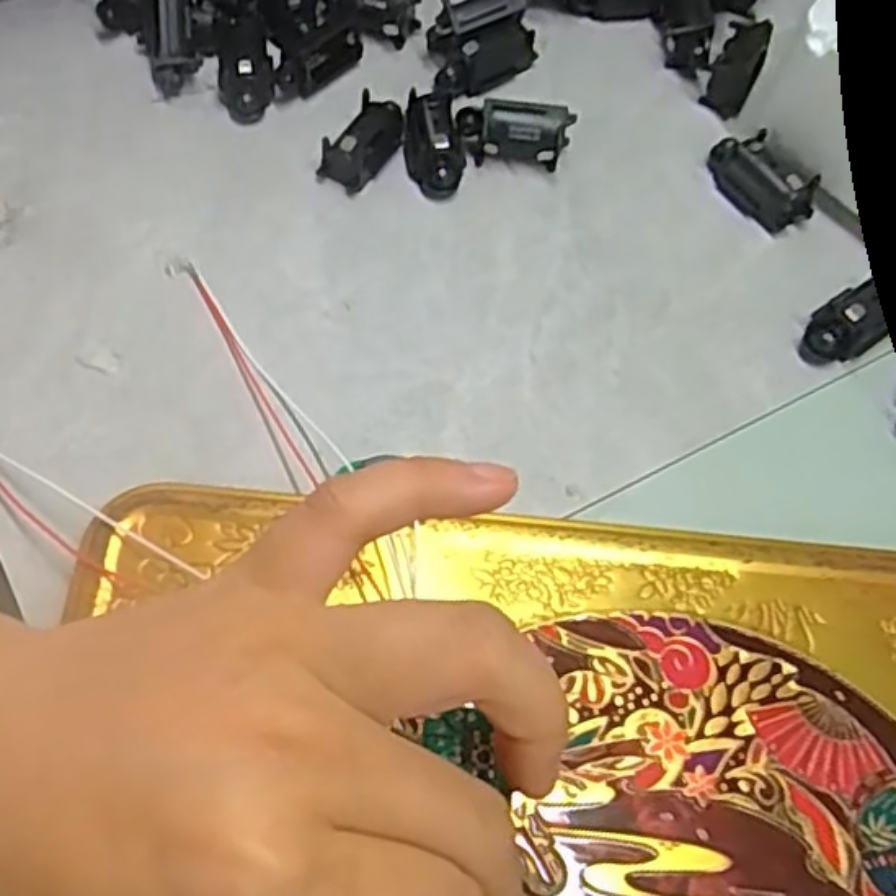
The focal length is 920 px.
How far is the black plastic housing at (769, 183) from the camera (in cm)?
28.9
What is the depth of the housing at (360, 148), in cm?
29.4
